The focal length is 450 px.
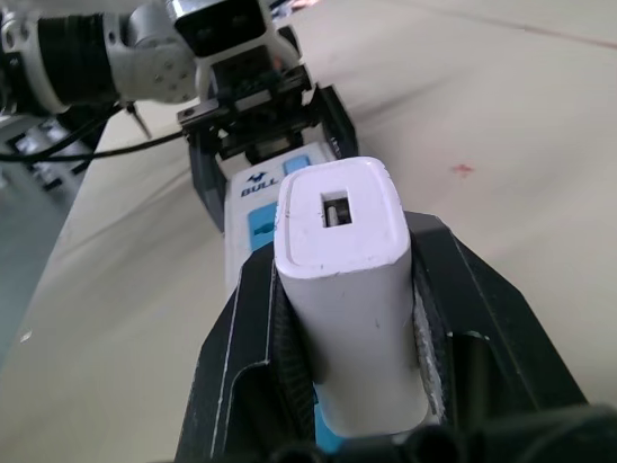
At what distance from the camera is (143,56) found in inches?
10.93

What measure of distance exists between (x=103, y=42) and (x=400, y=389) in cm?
28.3

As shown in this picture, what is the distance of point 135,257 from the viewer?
0.917ft

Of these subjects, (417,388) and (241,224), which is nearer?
(417,388)

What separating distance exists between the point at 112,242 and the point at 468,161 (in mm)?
233

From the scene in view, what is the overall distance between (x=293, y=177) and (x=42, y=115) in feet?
0.924

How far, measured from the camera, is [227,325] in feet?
0.222

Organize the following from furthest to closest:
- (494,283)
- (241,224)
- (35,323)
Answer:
(35,323)
(241,224)
(494,283)

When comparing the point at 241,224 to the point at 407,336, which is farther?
the point at 241,224

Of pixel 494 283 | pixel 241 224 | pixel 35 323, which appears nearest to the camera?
pixel 494 283

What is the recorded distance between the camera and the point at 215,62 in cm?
22.2

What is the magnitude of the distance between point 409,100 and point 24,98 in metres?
0.255

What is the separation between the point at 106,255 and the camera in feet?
0.957

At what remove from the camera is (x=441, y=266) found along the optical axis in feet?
0.231

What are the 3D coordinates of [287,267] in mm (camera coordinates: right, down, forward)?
(-3, 6, 70)

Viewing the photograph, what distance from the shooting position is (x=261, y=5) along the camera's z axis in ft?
0.661

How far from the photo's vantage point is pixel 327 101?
0.798ft

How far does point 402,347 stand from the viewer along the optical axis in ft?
0.254

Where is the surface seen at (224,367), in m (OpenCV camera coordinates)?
(-0.012, 0.019, 0.062)

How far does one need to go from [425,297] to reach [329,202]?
0.027 m

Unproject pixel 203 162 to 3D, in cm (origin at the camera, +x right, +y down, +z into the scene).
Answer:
(-5.5, -3.6, 23.3)

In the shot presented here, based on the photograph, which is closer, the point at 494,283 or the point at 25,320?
the point at 494,283

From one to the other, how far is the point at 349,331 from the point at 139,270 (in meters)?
0.220
